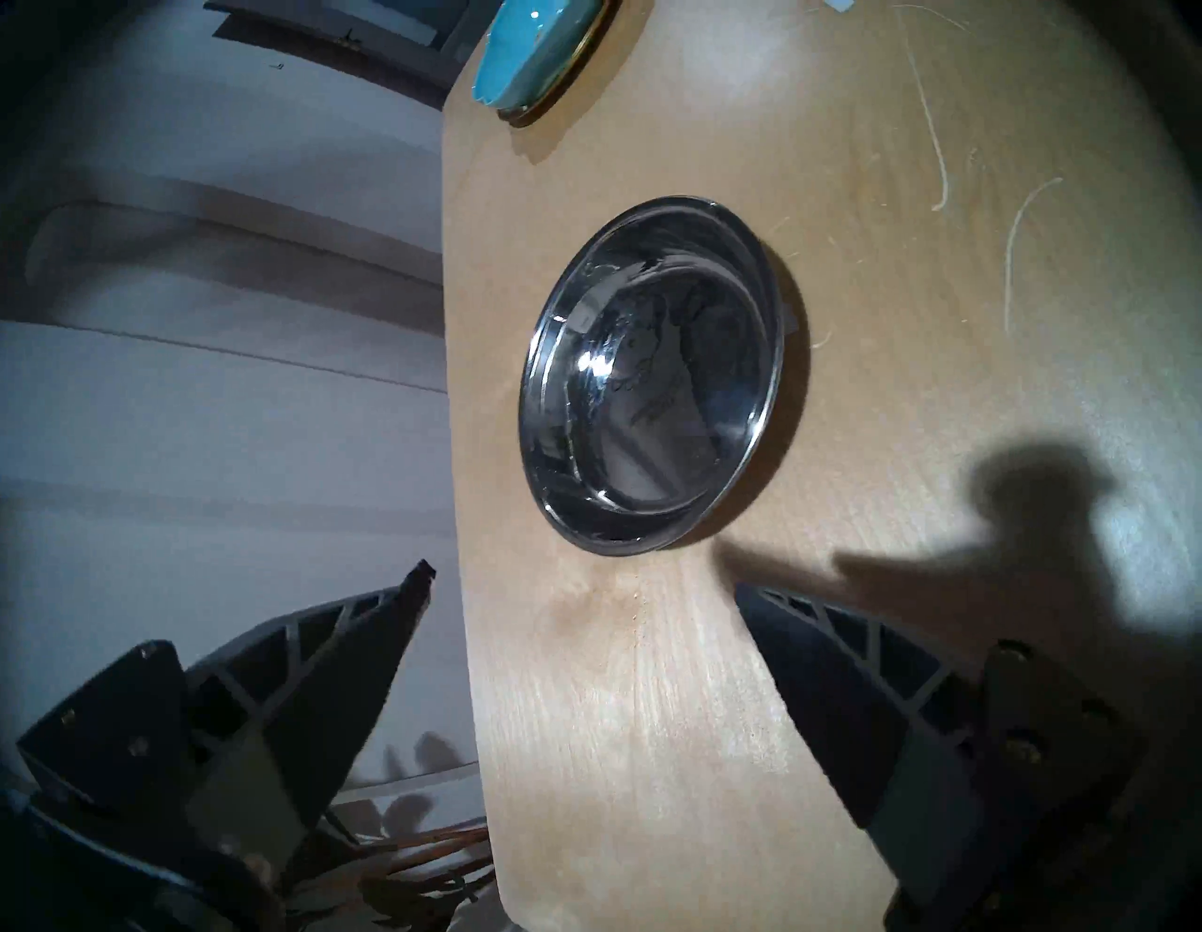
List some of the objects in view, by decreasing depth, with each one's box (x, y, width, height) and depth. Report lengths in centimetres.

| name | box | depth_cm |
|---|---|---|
| turquoise bowl | [473, 0, 128, 110] | 49.3 |
| shiny metal bowl | [519, 197, 264, 358] | 28.4 |

